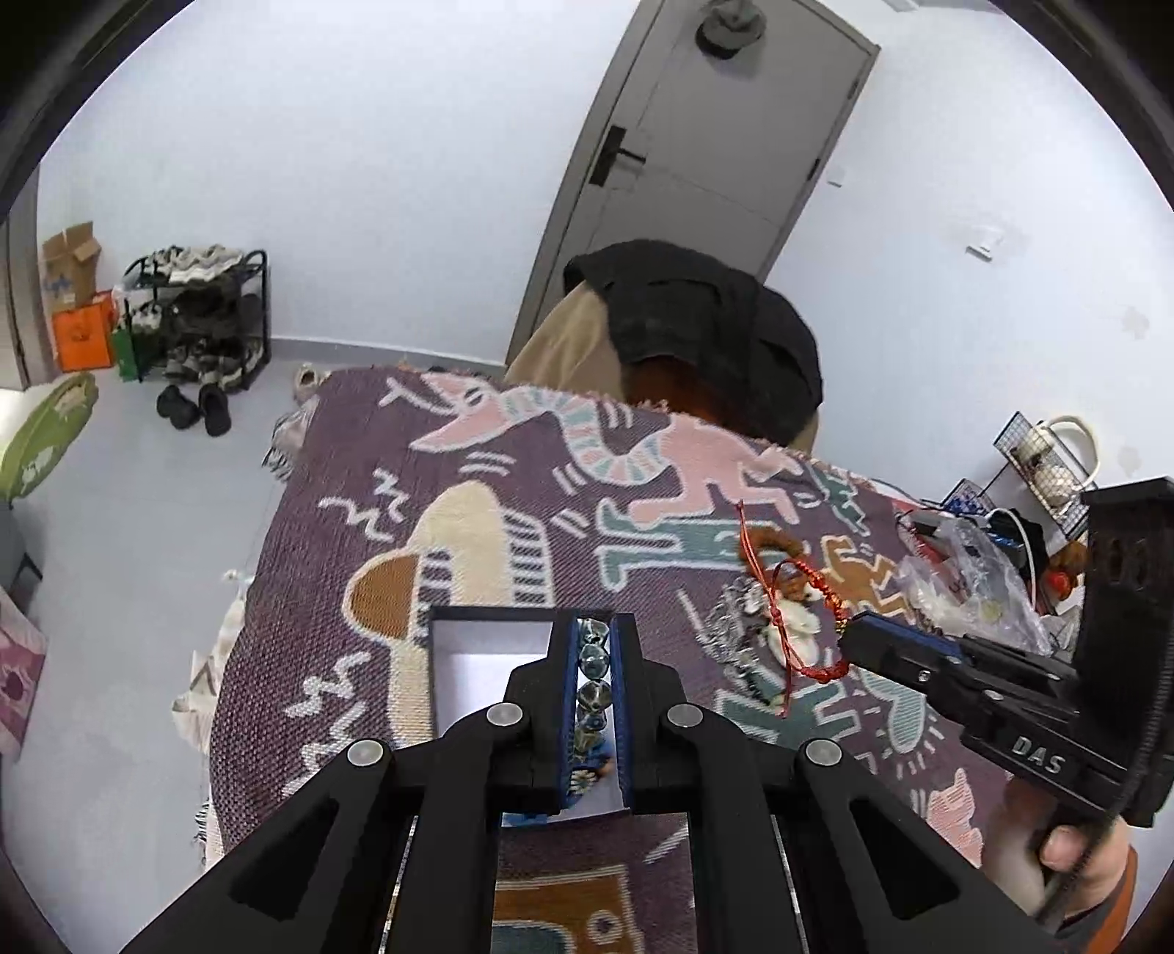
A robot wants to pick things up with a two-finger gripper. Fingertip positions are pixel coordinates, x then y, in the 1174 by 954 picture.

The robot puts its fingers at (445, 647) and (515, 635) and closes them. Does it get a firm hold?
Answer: No

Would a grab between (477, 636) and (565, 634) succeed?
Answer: No

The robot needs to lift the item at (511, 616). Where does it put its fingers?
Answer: [[424, 612], [470, 660]]

